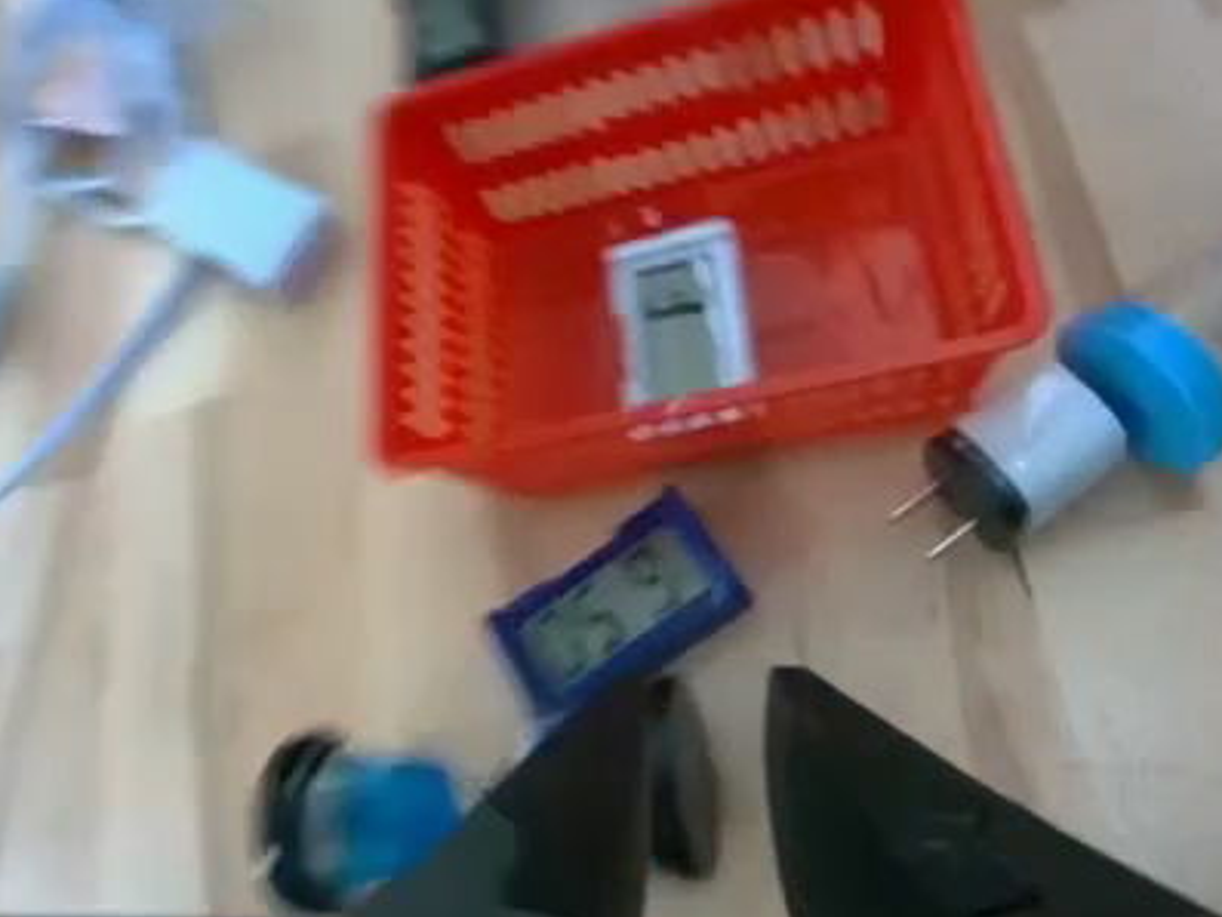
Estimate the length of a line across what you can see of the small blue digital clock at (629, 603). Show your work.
Physical size ≈ 5.9 cm
Edge pixels: (522, 679), (713, 545)
Size in pixels = sqrt((713 - 522)^2 + (679 - 545)^2) = 233 px
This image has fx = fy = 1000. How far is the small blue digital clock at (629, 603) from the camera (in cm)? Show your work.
Distance = focal length * physical size / size in pixels = 1000 * 5.9 / 233 = 25.3 cm
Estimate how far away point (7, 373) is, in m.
0.358
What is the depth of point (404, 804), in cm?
24.2
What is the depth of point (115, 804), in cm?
29.0
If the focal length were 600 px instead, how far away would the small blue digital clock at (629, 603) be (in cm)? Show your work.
Distance = focal length * physical size / size in pixels = 600 * 5.9 / 233 = 15.2 cm
